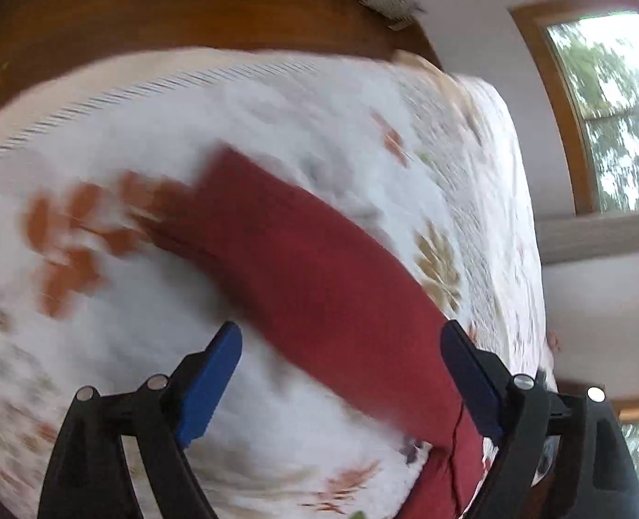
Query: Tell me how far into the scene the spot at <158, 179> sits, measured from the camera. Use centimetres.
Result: About 15.5 cm from the camera.
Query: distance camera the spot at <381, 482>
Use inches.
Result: Around 10.5 in.
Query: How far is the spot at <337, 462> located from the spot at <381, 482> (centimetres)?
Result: approx 10.0 cm
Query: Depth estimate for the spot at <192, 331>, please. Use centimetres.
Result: 16.2 cm, roughly.
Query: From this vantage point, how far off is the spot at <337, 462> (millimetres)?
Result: About 231 mm from the camera.
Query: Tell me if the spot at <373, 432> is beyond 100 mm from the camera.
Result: yes
